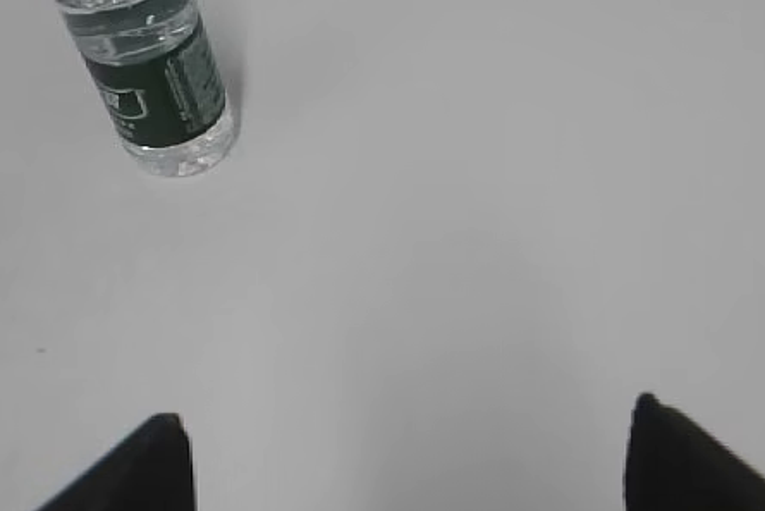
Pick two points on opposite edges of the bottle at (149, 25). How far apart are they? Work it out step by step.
Physical span ≈ 5.8 cm
Edge pixels: (79, 52), (199, 7)
Span in the image = sqrt((199 - 79)^2 + (52 - 7)^2) = 128 px
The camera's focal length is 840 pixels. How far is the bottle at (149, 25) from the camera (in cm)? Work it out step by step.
Distance from the camera = focal length * physical span / span in the image = 840 * 5.8 / 128 = 38.1 cm
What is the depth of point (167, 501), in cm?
10.5
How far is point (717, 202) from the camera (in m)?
0.43
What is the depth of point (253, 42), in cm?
51.1
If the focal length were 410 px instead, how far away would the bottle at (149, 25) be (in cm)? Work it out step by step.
Distance from the camera = focal length * physical span / span in the image = 410 * 5.8 / 128 = 18.6 cm
